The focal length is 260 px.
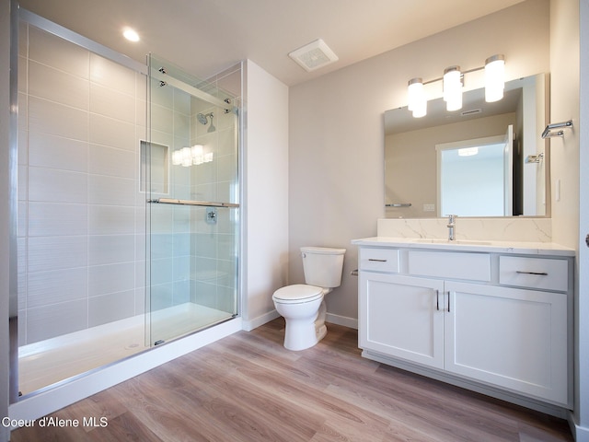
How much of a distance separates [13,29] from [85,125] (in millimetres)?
1039

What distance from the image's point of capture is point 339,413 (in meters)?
1.38

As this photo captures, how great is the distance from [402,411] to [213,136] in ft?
7.82

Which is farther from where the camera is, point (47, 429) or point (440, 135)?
point (440, 135)

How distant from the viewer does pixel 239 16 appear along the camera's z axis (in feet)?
6.29

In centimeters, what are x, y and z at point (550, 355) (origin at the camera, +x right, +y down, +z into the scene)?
(124, 65, 128)

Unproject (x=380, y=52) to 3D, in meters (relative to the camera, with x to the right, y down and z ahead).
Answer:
(0.75, -1.47, 2.31)

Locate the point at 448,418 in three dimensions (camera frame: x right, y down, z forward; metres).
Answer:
(0.78, 1.00, 1.34)

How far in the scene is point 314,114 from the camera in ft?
8.89

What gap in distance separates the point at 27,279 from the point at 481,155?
3426 mm

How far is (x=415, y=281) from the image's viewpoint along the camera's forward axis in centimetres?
165

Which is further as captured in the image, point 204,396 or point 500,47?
point 500,47

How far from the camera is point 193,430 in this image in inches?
50.1

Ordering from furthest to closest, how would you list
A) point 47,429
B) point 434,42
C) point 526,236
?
point 434,42 → point 526,236 → point 47,429

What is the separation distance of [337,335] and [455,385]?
93cm

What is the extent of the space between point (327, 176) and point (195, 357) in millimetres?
1912

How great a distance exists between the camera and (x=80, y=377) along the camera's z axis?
149 cm

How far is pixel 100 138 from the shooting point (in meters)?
2.30

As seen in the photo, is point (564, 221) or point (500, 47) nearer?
point (564, 221)

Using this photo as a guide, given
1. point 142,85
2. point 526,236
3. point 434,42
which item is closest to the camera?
point 526,236

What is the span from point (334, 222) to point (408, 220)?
0.68 metres

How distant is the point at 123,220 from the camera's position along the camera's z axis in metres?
2.45

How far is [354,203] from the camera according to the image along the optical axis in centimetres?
247
